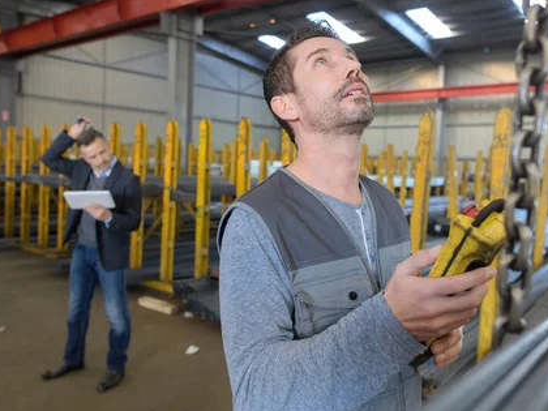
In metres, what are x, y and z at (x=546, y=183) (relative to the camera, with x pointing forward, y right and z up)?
(6.32, 3.58, 0.29)

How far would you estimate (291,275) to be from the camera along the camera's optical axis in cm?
113

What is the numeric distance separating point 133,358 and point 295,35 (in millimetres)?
3543

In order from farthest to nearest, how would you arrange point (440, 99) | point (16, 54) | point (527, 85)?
point (440, 99), point (16, 54), point (527, 85)

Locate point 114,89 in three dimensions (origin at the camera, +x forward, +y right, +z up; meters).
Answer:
(18.42, -6.06, 4.40)

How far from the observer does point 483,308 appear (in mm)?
3320

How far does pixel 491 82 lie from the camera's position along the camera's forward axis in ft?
61.2

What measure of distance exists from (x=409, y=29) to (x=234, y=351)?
17.2m

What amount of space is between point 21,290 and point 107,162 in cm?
336

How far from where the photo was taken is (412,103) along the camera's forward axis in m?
21.0

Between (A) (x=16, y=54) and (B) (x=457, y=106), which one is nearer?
(A) (x=16, y=54)

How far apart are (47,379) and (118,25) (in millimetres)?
8200

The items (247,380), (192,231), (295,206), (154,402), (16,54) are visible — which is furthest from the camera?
(16,54)

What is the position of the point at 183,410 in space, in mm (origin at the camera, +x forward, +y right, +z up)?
(3336, -634, -1434)

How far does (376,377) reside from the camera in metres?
0.93

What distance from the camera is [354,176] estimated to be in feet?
4.55

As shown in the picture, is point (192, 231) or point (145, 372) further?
point (192, 231)

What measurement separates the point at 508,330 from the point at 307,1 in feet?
48.8

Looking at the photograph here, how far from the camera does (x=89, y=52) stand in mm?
17596

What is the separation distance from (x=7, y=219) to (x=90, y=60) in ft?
33.0

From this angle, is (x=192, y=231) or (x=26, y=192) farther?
(x=192, y=231)

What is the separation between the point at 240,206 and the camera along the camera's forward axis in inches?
47.1

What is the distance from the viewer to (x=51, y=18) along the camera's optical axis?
11.2 m
